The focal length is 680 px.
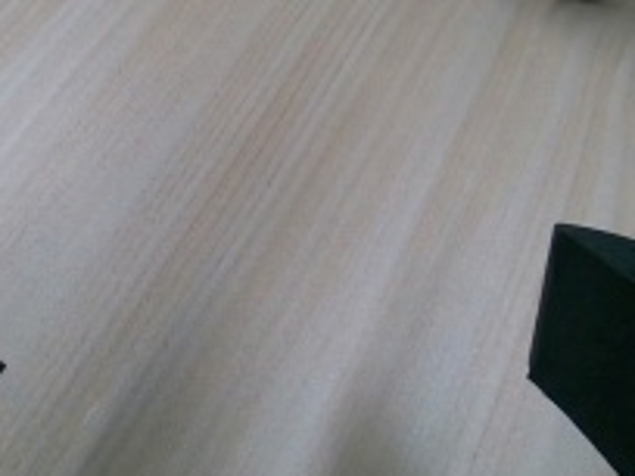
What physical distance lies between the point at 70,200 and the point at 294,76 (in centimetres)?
6.4

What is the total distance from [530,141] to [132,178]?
0.315ft

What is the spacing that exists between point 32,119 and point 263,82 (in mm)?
57

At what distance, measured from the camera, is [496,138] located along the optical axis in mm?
172

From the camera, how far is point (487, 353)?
0.145 meters

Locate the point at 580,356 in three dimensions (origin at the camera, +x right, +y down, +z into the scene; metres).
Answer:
(0.033, 0.015, 0.094)

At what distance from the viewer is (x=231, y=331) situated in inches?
5.37

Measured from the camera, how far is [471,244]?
15.6 centimetres

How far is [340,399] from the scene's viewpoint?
134mm

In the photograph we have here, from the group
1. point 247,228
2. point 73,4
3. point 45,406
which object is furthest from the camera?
point 73,4

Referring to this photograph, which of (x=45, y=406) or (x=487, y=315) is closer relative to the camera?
(x=45, y=406)

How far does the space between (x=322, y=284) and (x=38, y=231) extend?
2.42 inches

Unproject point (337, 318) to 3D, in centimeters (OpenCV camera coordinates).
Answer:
(0.4, 1.7, 14.2)

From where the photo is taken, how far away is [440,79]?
0.178 m

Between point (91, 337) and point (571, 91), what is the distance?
13.3 cm

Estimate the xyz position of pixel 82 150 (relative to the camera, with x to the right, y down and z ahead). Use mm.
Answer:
(-54, -20, 149)

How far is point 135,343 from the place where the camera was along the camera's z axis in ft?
0.430

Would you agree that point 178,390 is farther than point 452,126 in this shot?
No

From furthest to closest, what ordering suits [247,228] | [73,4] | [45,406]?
1. [73,4]
2. [247,228]
3. [45,406]

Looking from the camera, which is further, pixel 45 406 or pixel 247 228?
pixel 247 228

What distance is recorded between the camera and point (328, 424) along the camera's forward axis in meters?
0.132

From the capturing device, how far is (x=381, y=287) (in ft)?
0.483

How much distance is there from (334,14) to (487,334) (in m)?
0.092
